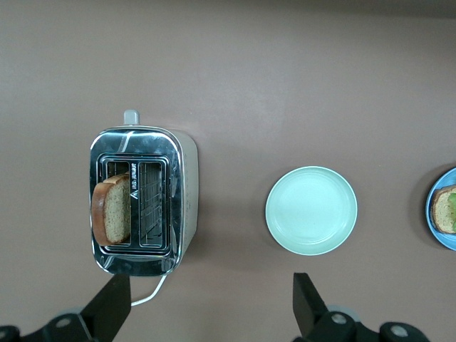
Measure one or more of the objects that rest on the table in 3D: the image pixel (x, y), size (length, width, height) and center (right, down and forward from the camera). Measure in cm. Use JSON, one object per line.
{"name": "mint green plate", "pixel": [311, 210], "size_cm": [19.5, 19.1, 1.6], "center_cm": [18.1, 8.9, 60.9]}

